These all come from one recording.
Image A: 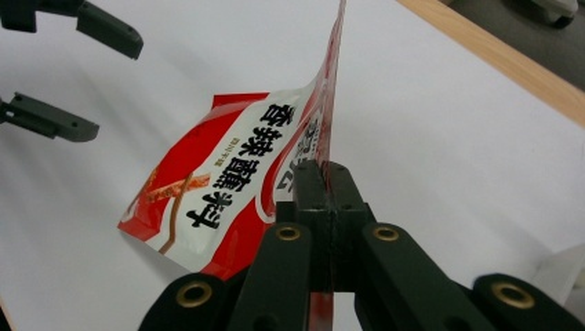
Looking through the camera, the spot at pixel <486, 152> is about 0.292 meters away.
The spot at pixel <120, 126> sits 0.272 meters from the camera.
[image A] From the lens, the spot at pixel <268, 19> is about 0.359 meters away.
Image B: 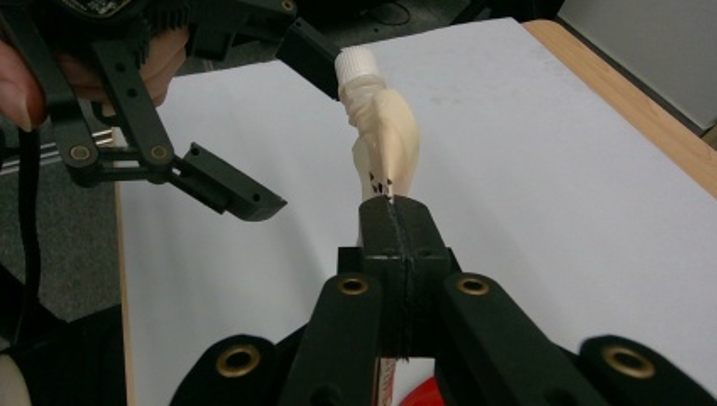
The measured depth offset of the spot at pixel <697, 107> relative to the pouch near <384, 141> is 1.047 meters.
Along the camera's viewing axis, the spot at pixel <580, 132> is 0.377 meters out.
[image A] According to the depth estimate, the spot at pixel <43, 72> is 0.294 meters from the camera.
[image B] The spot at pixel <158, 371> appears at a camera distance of 0.237 meters.
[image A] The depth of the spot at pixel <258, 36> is 0.343 meters.
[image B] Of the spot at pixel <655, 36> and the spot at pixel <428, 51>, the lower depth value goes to the spot at pixel <428, 51>.
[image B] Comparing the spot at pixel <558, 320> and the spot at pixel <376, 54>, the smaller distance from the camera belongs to the spot at pixel <558, 320>.
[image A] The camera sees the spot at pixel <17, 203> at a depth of 0.231 meters.
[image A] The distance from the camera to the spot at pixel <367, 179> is 0.267 meters.
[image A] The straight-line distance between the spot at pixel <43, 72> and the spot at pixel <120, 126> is 0.108 meters.
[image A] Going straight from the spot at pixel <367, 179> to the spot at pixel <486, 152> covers 0.129 meters.
